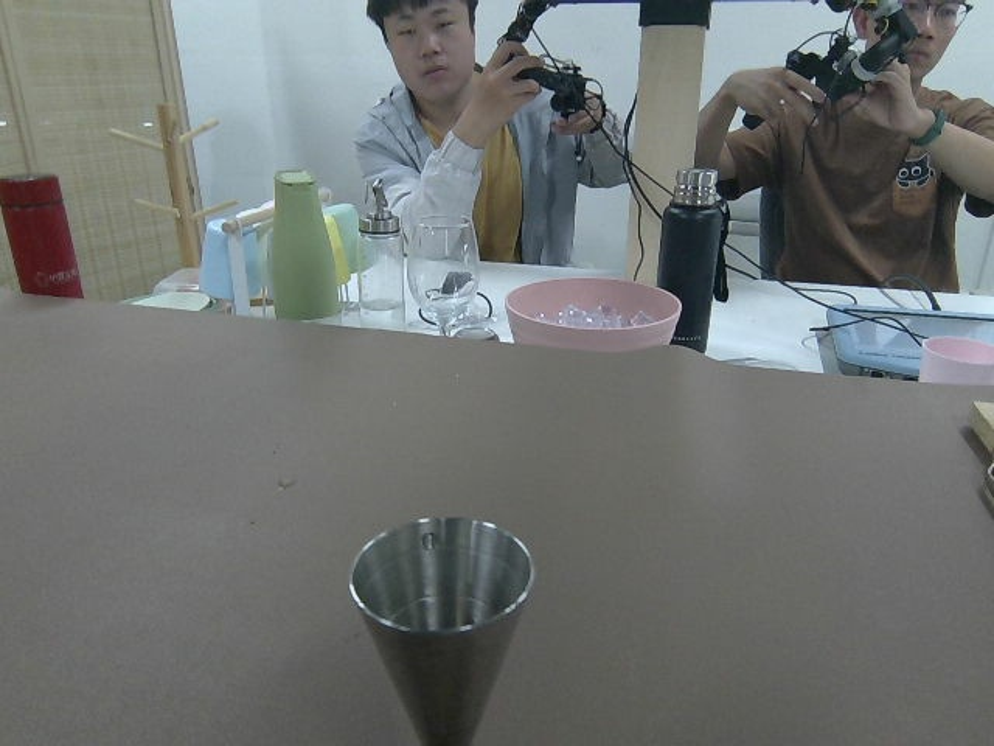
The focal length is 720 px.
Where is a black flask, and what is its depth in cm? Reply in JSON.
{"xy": [691, 218], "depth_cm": 84.7}
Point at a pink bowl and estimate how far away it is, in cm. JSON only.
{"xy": [550, 296], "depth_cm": 88.4}
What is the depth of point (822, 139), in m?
1.439
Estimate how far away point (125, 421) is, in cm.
51.9
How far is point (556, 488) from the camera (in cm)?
43.9
